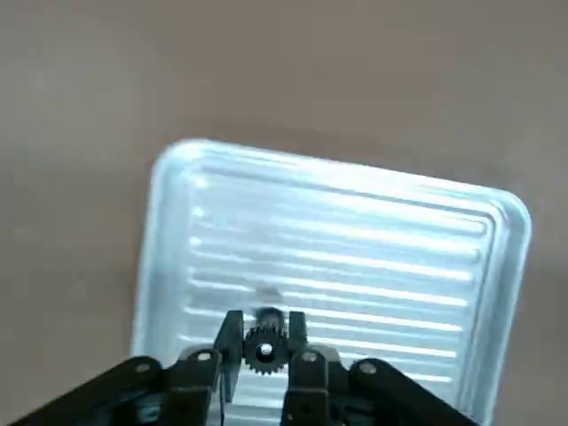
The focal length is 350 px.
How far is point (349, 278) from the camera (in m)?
0.241
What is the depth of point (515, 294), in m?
0.248
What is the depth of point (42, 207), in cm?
22.1
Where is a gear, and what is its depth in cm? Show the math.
Position in the image: (264, 342)
Edges: (265, 327), (265, 373)
Apparent size = 373 - 327 = 46 px
Physical size ≈ 2.0 cm
Distance = focal length × physical size / apparent size = 350 × 2.0 / 46 = 15.2 cm
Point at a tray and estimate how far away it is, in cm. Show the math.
Position in the image: (401, 265)
Edges: (144, 241), (513, 311)
Apparent size = √((513 - 144)² + (311 - 241)²) = 376 px
Physical size ≈ 26.2 cm
Distance = focal length × physical size / apparent size = 350 × 26.2 / 376 = 24.4 cm
